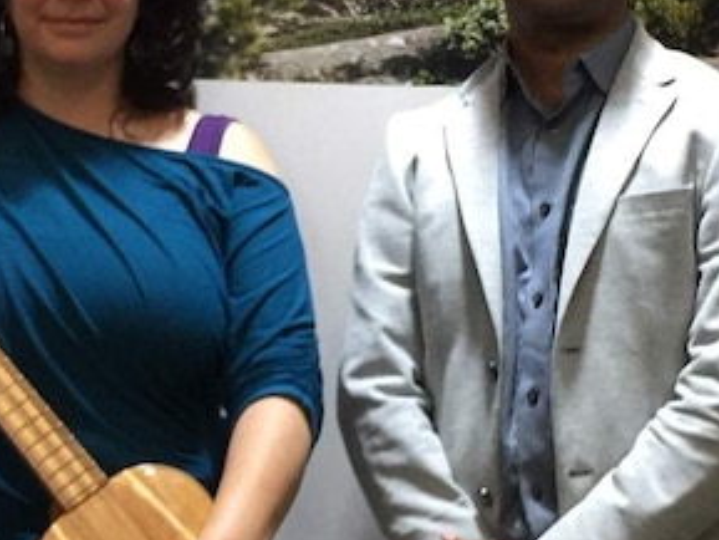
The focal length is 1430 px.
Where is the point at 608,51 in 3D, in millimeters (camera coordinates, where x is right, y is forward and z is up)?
(276, 1592, 242)

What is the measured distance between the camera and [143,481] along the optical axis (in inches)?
56.2

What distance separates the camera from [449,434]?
1.58 metres

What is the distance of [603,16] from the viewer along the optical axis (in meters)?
1.58

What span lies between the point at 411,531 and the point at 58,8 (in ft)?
2.19

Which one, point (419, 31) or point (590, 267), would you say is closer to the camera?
point (590, 267)

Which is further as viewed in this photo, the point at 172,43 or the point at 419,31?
the point at 419,31

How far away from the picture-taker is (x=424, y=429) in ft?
5.10

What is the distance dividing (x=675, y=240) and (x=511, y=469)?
30 cm

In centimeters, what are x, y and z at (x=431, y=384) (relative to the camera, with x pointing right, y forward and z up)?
(8, 161, -13)

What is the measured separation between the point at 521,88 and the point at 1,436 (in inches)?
27.5

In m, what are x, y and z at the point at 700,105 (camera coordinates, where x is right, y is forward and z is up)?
(0.37, 1.54, 0.18)

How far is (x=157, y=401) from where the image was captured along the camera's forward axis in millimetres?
1490

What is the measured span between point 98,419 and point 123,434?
3 cm

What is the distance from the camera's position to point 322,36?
200 centimetres

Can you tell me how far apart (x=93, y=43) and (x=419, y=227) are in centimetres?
42

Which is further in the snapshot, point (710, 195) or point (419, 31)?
point (419, 31)

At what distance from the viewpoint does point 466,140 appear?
1639mm

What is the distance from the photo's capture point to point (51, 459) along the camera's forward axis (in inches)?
54.9

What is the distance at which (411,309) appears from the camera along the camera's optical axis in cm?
163

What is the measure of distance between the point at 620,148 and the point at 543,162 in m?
0.11
